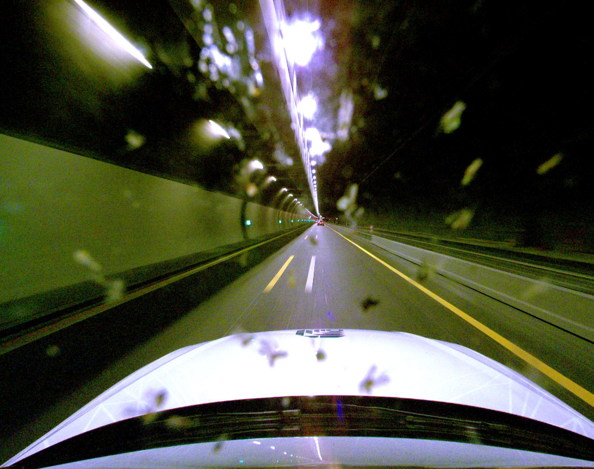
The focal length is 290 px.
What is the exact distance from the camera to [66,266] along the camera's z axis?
7.00 metres

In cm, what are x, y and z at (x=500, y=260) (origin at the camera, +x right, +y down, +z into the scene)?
(733, 91, 1004)

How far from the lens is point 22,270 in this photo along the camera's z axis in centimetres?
604

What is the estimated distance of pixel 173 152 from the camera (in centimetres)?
1075

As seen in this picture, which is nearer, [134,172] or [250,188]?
[134,172]

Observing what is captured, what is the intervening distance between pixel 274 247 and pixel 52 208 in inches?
427

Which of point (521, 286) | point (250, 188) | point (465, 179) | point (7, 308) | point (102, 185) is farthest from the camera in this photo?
point (250, 188)

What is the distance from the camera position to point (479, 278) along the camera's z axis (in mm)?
5851

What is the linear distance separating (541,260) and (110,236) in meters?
13.9

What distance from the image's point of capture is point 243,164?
701 inches

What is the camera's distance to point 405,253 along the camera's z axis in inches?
431

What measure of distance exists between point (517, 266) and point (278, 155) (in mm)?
12869

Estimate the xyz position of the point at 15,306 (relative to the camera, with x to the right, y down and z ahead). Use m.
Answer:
(-4.69, 1.17, 5.27)

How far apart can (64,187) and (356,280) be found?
7.19 m

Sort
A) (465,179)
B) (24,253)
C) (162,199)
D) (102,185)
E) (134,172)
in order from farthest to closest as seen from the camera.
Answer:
(465,179), (162,199), (134,172), (102,185), (24,253)

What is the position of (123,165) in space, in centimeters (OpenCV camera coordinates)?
(-503, -200, 877)

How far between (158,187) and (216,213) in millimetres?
6308

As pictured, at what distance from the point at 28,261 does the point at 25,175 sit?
1.70 m

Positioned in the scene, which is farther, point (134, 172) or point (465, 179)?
point (465, 179)

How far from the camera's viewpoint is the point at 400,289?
6219 millimetres

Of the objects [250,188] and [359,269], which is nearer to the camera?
[359,269]

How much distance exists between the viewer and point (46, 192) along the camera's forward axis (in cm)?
664

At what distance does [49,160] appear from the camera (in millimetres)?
6533
